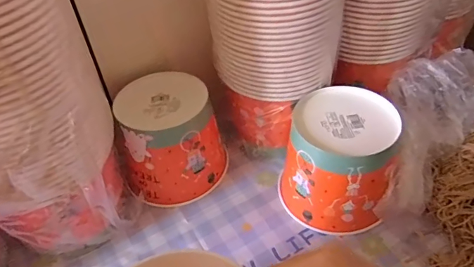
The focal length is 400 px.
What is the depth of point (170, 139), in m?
0.519
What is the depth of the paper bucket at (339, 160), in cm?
52.5
